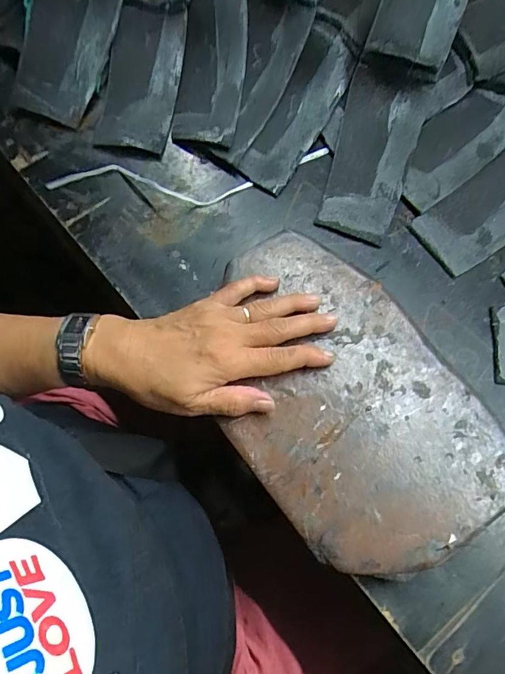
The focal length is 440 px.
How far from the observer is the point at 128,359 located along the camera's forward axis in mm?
307

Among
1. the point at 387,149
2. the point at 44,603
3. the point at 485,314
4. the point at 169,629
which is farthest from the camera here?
the point at 387,149

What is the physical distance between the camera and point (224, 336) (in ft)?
1.046

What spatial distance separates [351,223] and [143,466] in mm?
275

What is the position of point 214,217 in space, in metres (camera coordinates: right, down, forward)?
(-0.036, -0.111, 0.415)

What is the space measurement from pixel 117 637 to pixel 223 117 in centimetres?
41.9

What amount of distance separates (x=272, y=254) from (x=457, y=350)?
0.175m

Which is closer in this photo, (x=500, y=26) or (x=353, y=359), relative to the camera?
(x=353, y=359)

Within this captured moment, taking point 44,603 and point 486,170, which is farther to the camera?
point 486,170

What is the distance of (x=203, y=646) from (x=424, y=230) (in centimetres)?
38.2

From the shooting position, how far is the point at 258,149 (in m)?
0.431

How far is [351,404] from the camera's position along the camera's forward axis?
0.329m

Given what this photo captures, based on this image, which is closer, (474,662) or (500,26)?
(474,662)

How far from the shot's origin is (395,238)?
0.407m

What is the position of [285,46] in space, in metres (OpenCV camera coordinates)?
(0.030, -0.270, 0.425)

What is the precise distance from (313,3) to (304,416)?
14.45 inches

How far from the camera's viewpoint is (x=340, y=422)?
324mm

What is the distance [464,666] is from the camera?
28.5 centimetres

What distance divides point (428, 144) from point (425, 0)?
0.375ft

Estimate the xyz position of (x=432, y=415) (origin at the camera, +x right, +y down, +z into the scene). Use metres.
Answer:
(0.135, 0.059, 0.329)

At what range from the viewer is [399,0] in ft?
1.324

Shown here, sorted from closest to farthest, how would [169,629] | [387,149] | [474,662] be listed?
[169,629] < [474,662] < [387,149]

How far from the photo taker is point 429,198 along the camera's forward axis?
414mm
